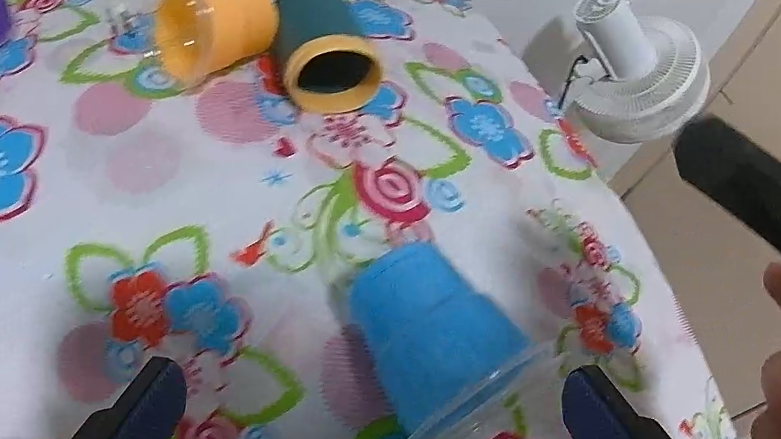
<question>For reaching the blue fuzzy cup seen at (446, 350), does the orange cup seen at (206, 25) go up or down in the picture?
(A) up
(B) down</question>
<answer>(B)</answer>
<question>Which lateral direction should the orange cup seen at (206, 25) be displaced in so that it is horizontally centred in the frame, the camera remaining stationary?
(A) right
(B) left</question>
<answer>(A)</answer>
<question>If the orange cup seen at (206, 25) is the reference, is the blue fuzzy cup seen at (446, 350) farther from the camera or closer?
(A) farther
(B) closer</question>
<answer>(B)</answer>
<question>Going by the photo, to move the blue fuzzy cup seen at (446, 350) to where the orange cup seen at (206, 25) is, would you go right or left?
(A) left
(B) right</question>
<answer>(A)</answer>
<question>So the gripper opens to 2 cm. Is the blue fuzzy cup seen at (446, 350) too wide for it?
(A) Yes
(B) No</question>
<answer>(A)</answer>
